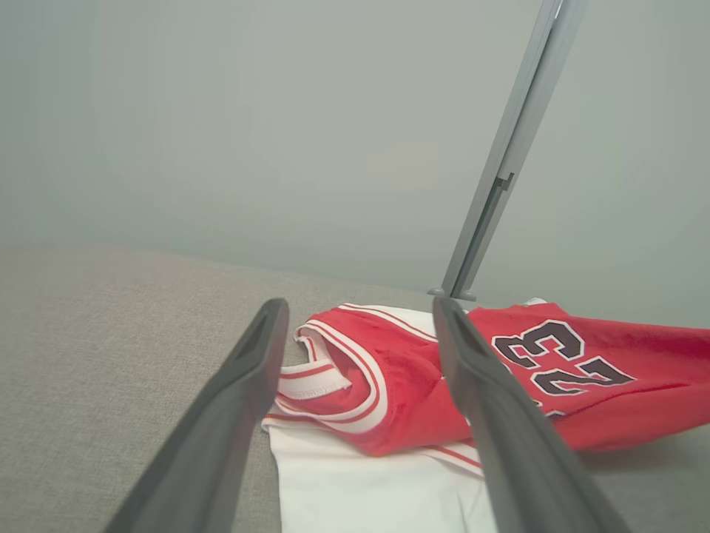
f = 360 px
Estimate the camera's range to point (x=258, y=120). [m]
0.62m
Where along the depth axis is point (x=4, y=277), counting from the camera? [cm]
34cm
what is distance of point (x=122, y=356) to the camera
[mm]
268mm
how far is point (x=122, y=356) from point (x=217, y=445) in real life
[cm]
26cm
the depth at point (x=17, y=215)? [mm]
665mm
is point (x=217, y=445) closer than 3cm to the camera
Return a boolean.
False
